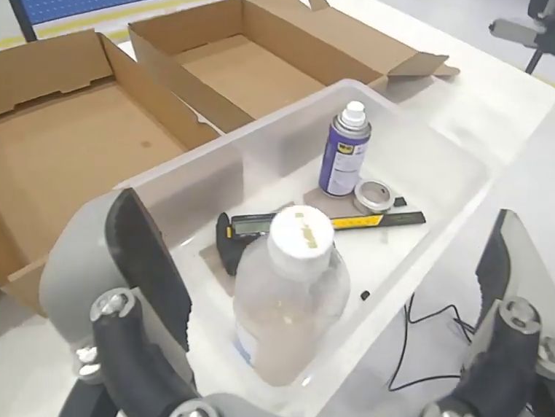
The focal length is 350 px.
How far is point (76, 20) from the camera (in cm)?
211.7
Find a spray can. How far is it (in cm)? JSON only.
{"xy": [343, 152], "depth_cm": 36.4}
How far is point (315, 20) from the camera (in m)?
0.678
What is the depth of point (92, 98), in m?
0.463
